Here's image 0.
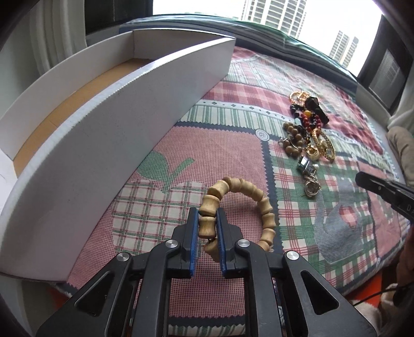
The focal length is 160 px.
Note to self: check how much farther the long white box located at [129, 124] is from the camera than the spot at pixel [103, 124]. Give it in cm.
Around 3.0 centimeters deeper.
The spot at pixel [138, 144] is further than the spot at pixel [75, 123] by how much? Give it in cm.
I'd say 8.4 centimeters.
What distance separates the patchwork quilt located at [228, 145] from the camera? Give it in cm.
That's 20.7 centimeters.
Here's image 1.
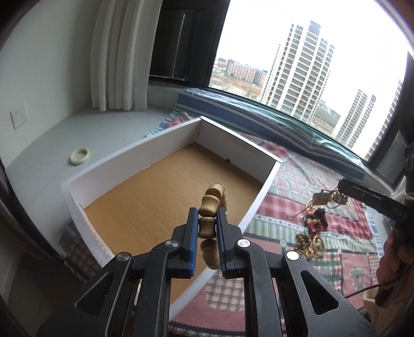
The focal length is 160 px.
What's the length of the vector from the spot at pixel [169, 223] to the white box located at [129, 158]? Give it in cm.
18.5 centimeters
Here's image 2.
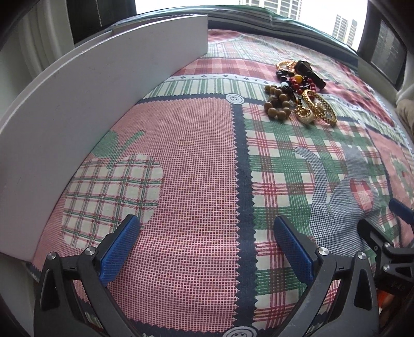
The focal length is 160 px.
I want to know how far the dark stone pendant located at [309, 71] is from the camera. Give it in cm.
21.3 centimeters from the camera.
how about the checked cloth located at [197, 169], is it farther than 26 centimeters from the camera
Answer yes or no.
No.
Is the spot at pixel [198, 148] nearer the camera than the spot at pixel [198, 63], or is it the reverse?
The nearer one is the spot at pixel [198, 148].
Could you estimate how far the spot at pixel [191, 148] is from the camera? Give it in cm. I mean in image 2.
It's about 14.3 centimeters away.
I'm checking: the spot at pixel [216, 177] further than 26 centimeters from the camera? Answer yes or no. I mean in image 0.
No.
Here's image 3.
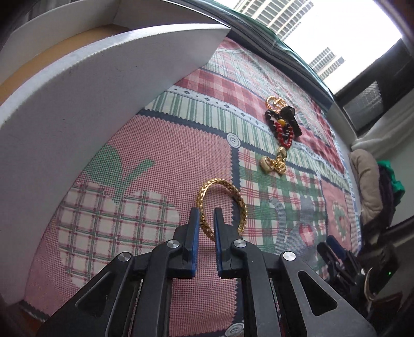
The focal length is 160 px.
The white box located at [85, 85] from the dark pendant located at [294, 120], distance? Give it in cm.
It comes to 36.1 centimeters.
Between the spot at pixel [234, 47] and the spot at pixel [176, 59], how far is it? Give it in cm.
Around 41.5 centimeters, point to point.
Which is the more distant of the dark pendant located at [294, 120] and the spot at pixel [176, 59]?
Farther: the dark pendant located at [294, 120]
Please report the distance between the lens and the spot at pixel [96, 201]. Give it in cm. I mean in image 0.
Looks like 12.3 centimeters.
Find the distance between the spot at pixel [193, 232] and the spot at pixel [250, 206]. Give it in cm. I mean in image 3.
approx 11.2 centimeters
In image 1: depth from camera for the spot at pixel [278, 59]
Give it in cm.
It's about 61.9 centimeters away.
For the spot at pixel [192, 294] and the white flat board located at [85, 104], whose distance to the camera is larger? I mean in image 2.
The white flat board located at [85, 104] sits farther back.
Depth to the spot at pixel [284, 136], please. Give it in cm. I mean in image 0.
23.9 centimeters, roughly.
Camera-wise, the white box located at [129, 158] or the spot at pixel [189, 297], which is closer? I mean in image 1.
Closer: the spot at pixel [189, 297]
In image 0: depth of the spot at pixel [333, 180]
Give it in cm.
Roughly 20.2 centimeters from the viewpoint.
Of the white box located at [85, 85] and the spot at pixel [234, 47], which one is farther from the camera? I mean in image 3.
My answer is the spot at pixel [234, 47].
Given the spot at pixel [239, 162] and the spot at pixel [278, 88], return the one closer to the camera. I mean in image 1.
The spot at pixel [239, 162], I think.
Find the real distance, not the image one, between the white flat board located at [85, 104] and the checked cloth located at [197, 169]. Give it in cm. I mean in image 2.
Just about 13.1 centimeters.
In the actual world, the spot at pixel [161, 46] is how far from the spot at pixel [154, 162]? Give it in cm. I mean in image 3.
The distance is about 10.9 centimeters.
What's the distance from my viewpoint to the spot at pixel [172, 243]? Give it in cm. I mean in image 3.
About 7.9 centimeters from the camera.
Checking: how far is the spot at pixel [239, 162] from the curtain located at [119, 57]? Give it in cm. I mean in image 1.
My estimate is 70.9 centimeters.
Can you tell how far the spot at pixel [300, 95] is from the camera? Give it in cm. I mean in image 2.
I'd estimate 20.1 centimeters.
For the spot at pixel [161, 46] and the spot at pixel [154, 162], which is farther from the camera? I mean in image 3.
The spot at pixel [154, 162] is further away.
